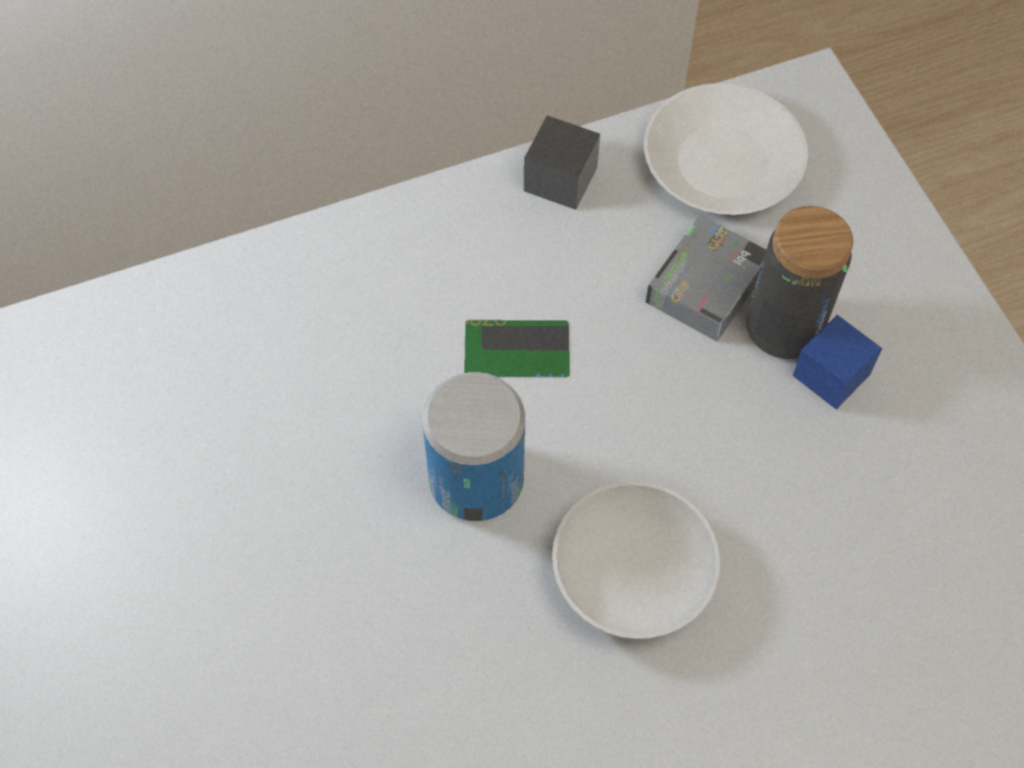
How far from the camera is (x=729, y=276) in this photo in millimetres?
1186

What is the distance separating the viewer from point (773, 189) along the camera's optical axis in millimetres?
1245

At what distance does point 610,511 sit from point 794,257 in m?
0.235

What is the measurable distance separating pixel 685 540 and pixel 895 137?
1.390 m

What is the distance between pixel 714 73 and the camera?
7.725 ft

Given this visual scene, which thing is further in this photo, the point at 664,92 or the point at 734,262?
the point at 664,92

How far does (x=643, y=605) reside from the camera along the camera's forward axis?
1.075 meters

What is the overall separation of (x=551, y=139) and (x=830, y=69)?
0.951 feet

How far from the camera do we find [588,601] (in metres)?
1.070

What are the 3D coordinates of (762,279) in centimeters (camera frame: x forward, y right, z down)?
(111.8, 19.3, -8.1)

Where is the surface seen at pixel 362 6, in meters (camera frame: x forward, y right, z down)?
(1.433, -0.148, -0.374)

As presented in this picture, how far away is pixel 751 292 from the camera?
1210 millimetres

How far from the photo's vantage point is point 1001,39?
239.2 cm

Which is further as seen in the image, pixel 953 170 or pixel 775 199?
pixel 953 170

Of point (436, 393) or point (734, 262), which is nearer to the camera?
point (436, 393)

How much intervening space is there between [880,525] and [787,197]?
31.1cm

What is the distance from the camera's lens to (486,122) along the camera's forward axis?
1.665m
